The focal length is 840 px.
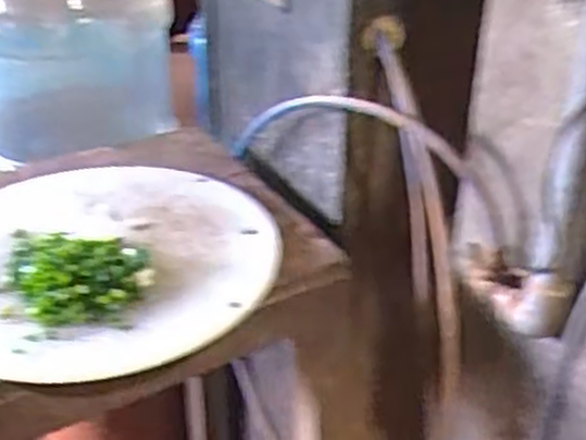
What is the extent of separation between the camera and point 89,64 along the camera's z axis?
0.999m

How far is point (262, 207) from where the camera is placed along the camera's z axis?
0.849m

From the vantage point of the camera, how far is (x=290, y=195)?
0.907 m

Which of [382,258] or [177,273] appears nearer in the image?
[177,273]

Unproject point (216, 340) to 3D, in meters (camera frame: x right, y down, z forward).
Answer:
(-0.062, 0.097, 0.688)

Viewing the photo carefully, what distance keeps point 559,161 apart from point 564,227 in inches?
2.40

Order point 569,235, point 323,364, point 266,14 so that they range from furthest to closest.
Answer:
1. point 266,14
2. point 323,364
3. point 569,235

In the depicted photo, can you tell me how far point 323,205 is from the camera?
88.2 centimetres

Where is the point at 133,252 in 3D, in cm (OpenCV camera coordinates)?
(-14.0, 2.8, 74.5)

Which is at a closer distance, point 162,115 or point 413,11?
point 413,11

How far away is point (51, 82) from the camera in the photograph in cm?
101.5

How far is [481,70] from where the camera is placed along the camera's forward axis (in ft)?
2.412

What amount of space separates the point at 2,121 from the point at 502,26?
63.7 cm

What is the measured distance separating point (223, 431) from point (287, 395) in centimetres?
19.3

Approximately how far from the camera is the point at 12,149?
3.479 ft

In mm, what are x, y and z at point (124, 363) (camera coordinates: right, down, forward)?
(-129, 109, 651)

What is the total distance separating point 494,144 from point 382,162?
11.0 centimetres

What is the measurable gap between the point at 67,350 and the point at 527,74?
42.6 centimetres

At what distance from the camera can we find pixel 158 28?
0.980 meters

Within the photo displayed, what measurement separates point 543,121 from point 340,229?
25.7cm

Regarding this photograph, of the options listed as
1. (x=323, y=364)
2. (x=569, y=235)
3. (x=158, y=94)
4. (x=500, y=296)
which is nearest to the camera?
(x=569, y=235)

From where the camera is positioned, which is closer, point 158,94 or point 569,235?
point 569,235

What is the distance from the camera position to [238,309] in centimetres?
70.6
